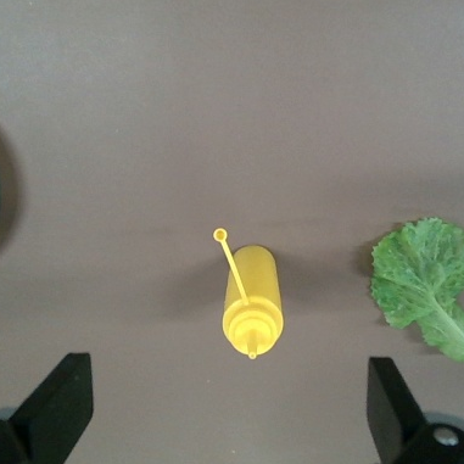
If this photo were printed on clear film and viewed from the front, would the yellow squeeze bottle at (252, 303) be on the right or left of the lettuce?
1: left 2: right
1
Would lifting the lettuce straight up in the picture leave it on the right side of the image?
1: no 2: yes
2
